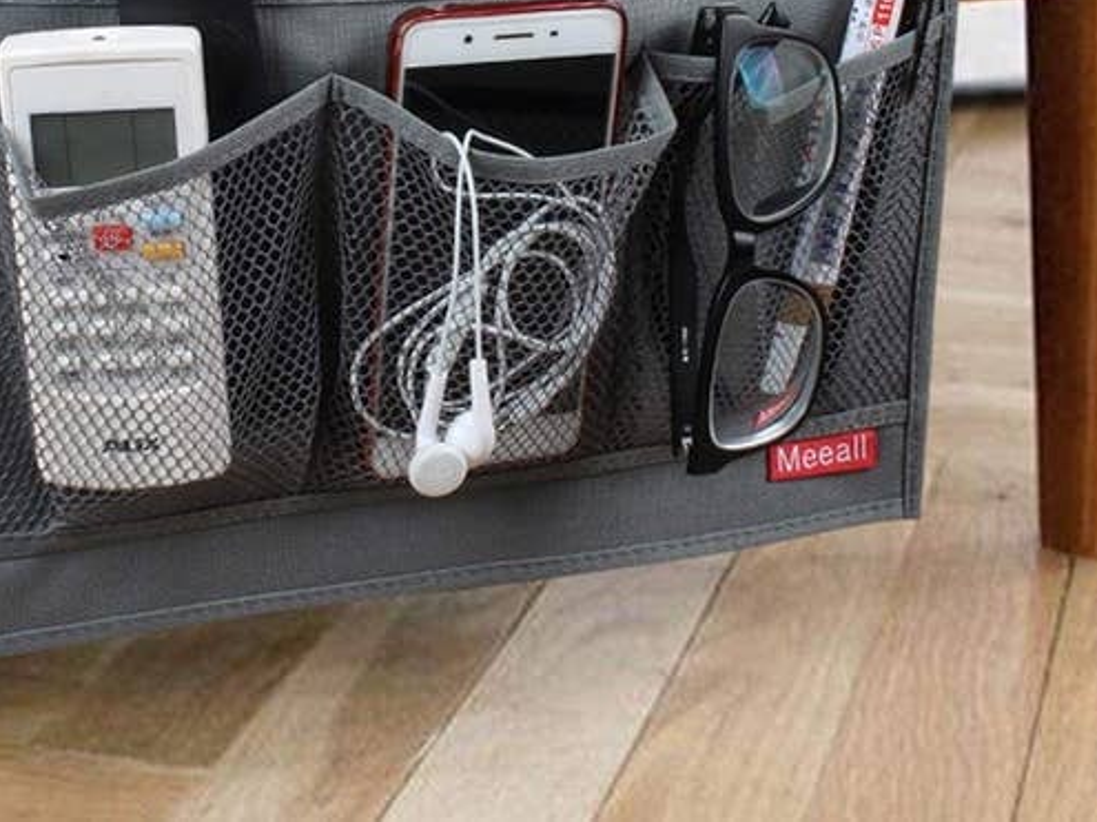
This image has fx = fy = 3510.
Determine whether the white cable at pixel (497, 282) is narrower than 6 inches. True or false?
true
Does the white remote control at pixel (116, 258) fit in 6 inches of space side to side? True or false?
true
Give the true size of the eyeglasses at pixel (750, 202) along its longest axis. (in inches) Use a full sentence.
The real-world length of the eyeglasses at pixel (750, 202) comes to approximately 5.8 inches.
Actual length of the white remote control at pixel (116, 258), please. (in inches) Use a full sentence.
In real life, the white remote control at pixel (116, 258) is about 5.5 inches long.
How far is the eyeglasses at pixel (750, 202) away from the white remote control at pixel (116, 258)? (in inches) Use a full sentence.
The Euclidean distance from the eyeglasses at pixel (750, 202) to the white remote control at pixel (116, 258) measures 8.6 inches.
